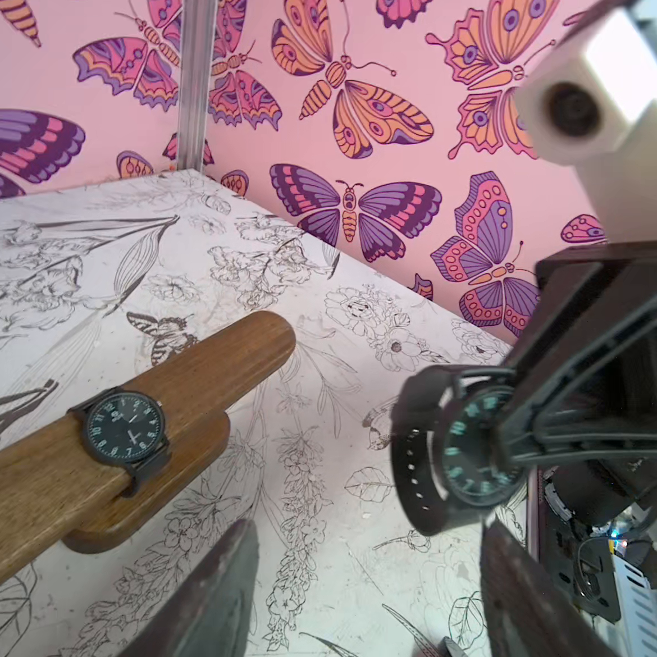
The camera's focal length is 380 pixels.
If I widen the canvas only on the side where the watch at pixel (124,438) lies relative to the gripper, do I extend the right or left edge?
Left.

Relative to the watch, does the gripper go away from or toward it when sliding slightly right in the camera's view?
Away from.

